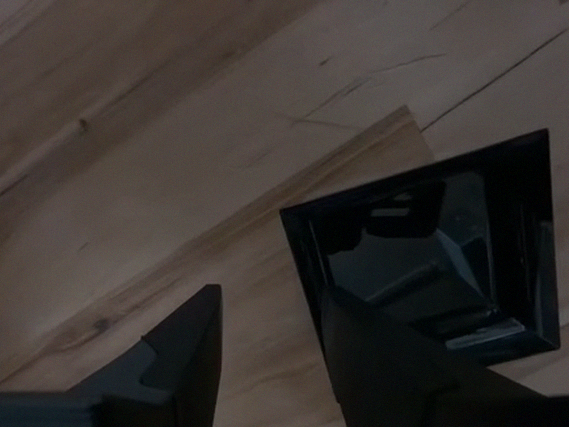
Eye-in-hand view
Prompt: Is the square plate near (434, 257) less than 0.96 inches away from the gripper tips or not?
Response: No

